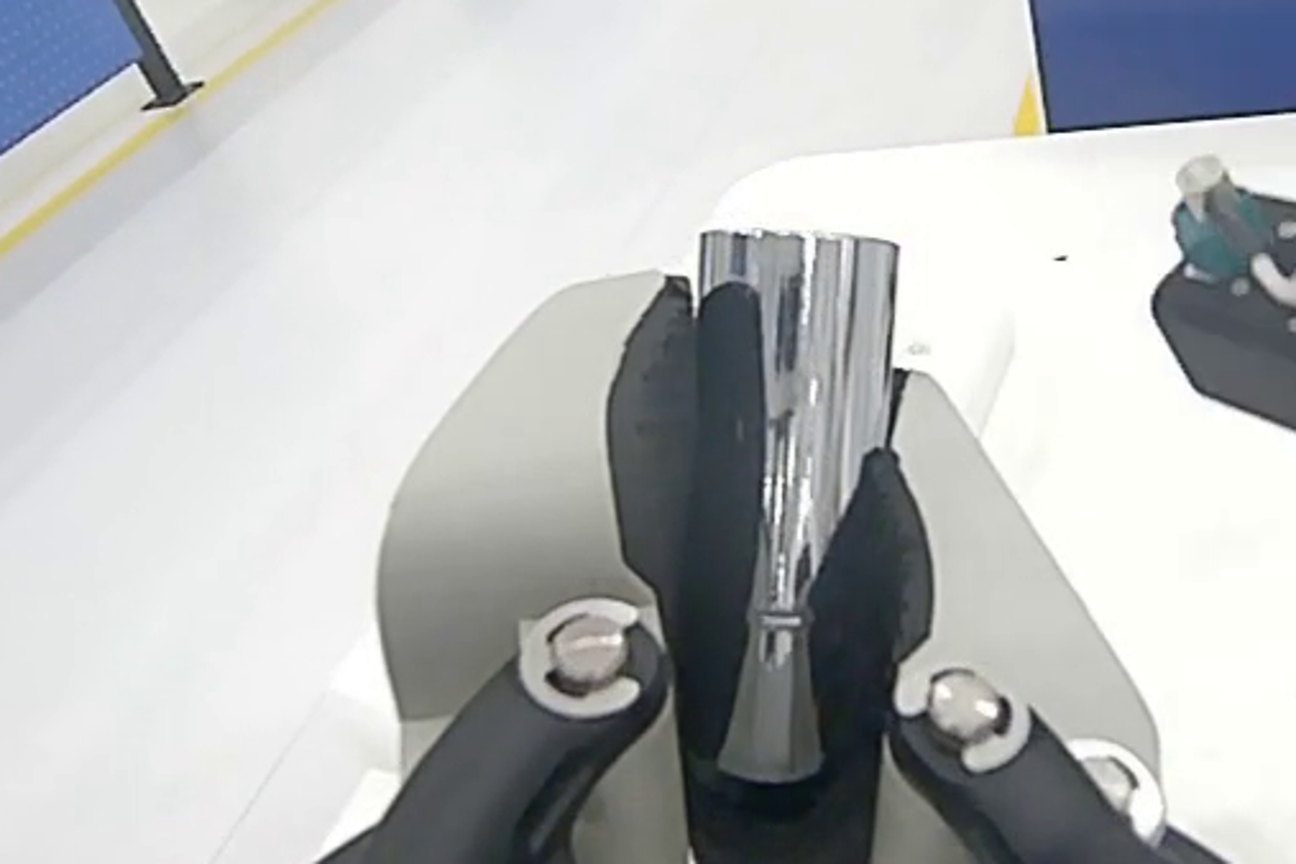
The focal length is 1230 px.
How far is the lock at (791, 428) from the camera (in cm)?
11.1
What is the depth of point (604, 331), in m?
0.113
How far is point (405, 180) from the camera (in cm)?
256.5
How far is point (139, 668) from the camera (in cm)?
155.8
